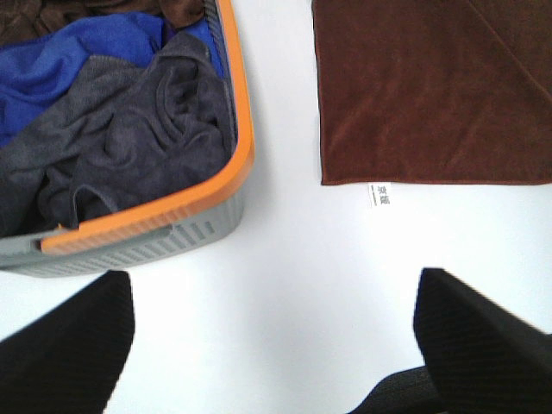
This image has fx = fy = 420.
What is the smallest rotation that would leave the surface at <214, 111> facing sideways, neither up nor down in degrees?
62
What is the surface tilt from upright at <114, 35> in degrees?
83
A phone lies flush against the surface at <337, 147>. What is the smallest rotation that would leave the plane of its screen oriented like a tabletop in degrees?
0
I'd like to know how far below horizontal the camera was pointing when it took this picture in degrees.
73
